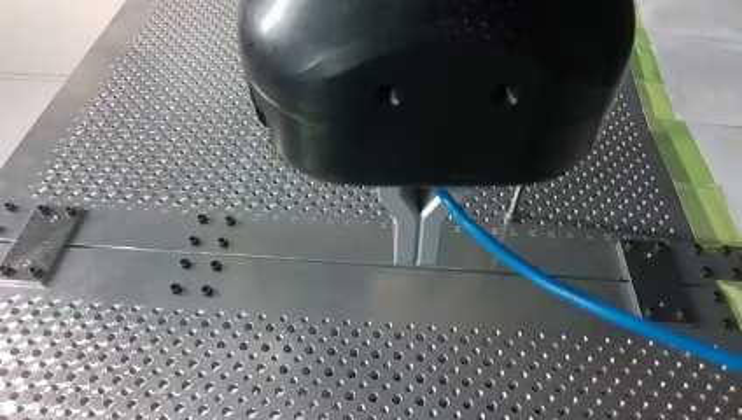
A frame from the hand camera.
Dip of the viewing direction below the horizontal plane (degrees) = 48
